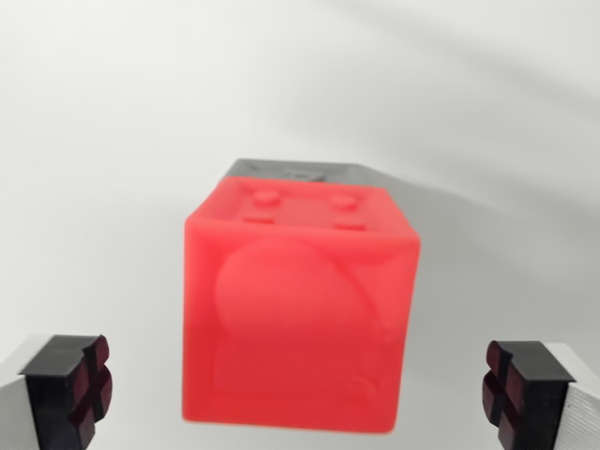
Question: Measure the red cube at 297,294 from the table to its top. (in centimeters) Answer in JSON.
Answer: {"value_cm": 11.0}

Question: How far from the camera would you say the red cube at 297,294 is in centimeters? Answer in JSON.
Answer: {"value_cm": 10.9}

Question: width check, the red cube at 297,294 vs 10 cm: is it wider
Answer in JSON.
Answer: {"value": false}

